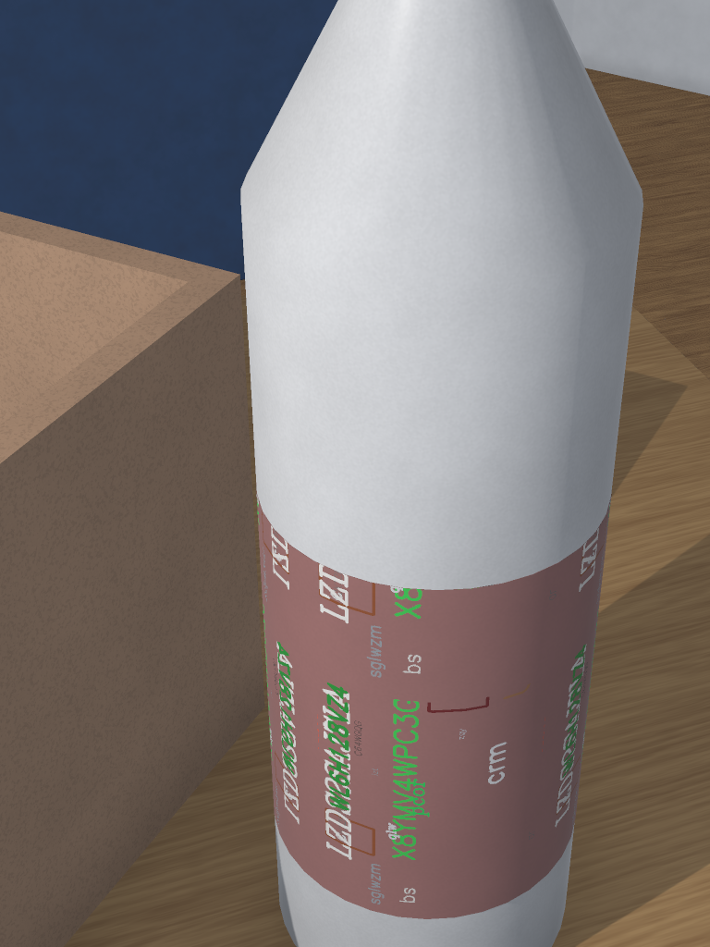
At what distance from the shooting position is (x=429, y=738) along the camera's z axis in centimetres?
37.3

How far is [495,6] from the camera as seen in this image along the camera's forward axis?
0.969 feet

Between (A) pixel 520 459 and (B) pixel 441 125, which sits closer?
(B) pixel 441 125

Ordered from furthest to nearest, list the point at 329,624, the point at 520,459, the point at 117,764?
the point at 117,764 > the point at 329,624 > the point at 520,459

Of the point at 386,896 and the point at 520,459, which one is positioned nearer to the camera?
the point at 520,459

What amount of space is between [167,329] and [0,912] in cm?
16.5

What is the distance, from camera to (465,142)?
0.30 metres

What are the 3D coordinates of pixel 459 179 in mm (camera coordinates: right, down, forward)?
(20, -57, 298)

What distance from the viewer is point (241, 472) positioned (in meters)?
0.47

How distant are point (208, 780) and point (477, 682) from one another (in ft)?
0.56

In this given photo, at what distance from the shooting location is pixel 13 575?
379 mm

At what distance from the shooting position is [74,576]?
403 millimetres

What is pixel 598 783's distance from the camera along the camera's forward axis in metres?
0.51

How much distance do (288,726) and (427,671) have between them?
55mm

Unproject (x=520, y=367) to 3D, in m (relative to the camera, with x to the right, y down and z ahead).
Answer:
(0.034, -0.022, 0.315)

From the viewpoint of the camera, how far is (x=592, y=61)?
11.404 feet

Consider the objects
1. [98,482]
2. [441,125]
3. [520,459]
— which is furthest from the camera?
[98,482]

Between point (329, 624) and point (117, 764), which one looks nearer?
point (329, 624)

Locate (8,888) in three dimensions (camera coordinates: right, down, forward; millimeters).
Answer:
(-94, 113, 417)

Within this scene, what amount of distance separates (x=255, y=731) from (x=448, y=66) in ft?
0.95

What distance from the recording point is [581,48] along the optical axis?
136.80 inches

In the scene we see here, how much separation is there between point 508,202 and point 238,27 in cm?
223.1

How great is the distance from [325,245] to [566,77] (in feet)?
0.19
